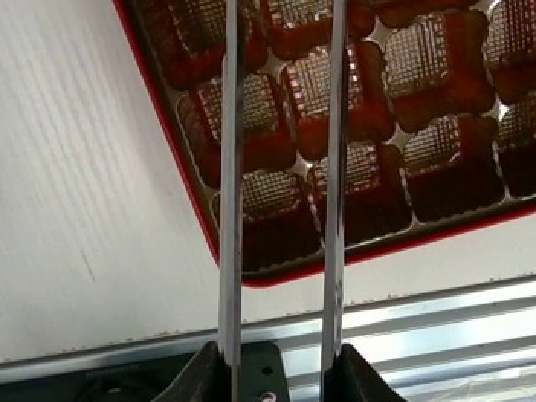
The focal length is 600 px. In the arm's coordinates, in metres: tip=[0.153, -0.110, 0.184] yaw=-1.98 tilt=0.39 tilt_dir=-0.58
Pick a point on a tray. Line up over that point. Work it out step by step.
Tray: pixel (484, 16)
Going straight down, the gripper lands at: (258, 177)
Gap right in the image ~ 0.088 m
Gap up in the image ~ 0.070 m
Image right, in the arm's axes = (cos(yaw), sin(yaw)) = (cos(-1.98), sin(-1.98)) = (-0.398, -0.917)
Image up, in the arm's axes = (-sin(yaw), cos(yaw)) = (0.917, -0.398)
Move = gap right * image right + gap up * image up = 0.088 * (-0.398, -0.917) + 0.070 * (0.917, -0.398) = (0.029, -0.109) m
Goal = tip + move = (0.153, -0.110) + (0.029, -0.109) = (0.182, -0.219) m
Length of the move = sqrt(0.029**2 + (-0.109)**2) = 0.113 m
Lined up already (within 0.02 m)? 0.113 >= 0.02, so no
